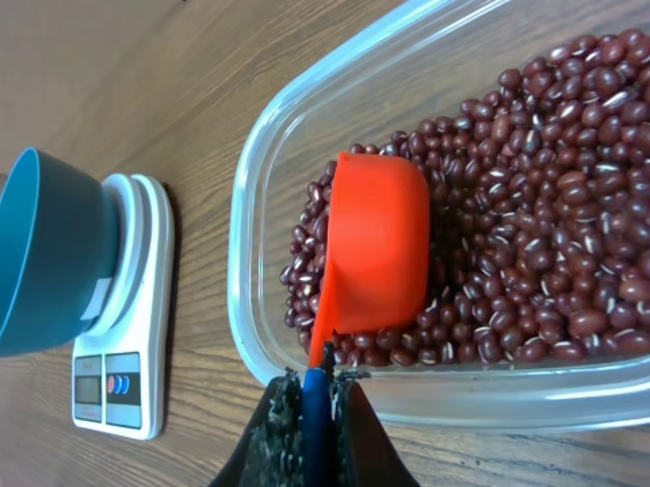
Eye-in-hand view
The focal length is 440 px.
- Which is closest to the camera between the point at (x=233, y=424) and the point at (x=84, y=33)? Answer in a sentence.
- The point at (x=233, y=424) is closer to the camera.
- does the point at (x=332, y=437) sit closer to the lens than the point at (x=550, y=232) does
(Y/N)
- Y
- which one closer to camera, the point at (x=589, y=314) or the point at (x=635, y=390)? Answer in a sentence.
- The point at (x=635, y=390) is nearer the lens.
